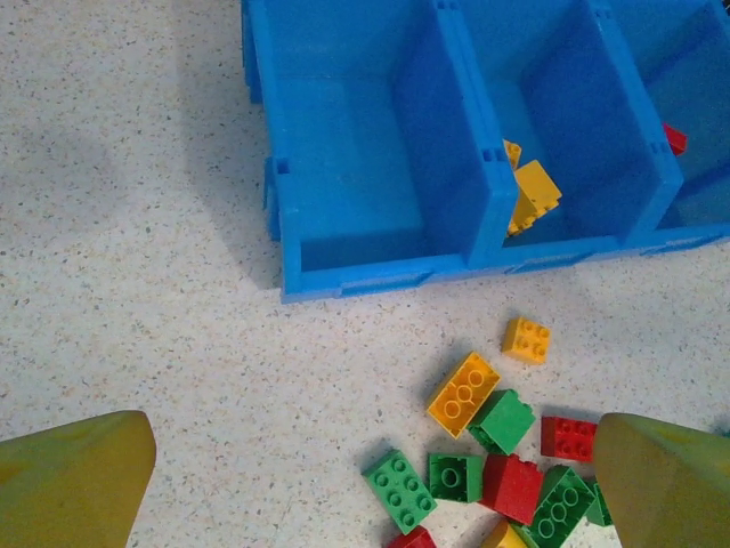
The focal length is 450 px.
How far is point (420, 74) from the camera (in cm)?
37.8
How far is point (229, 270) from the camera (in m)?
0.357
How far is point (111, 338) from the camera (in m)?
0.322
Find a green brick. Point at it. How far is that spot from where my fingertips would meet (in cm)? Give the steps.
Where the fingertips would meet: at (371, 436), depth ≈ 9.3 cm
Green brick: at (394, 480), depth ≈ 32.0 cm
Ahead = object depth − fingertip depth = 32.0 − 9.3 = 22.7 cm
Right of the fingertips ≈ 2.0 cm
Down from the fingertips ≈ 11.5 cm
Straight-line distance = √(ahead² + right² + down²) = √(22.7² + 2.0² + 11.5²) = 25.5 cm
